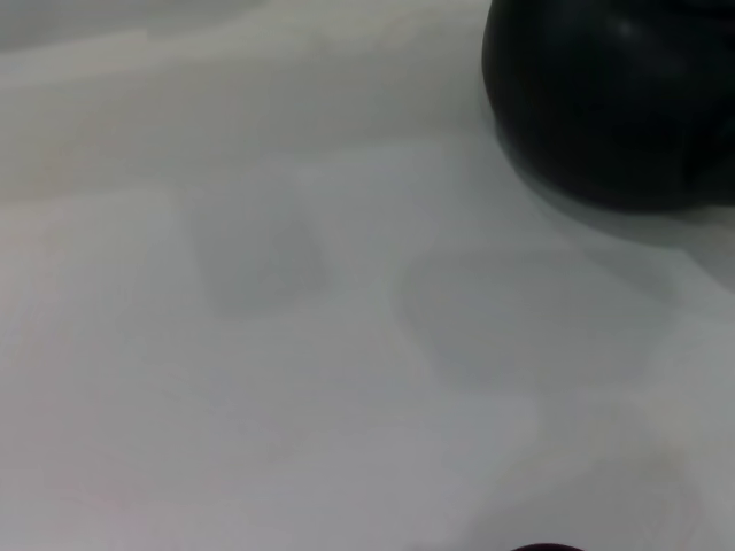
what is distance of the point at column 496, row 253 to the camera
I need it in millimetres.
274 millimetres

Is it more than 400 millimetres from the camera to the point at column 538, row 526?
no

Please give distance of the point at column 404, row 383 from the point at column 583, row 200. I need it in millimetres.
113 millimetres

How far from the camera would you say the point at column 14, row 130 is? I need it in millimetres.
304 millimetres

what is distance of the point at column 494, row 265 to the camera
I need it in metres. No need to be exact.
0.27 metres

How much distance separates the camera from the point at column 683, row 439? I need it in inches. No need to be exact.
9 inches

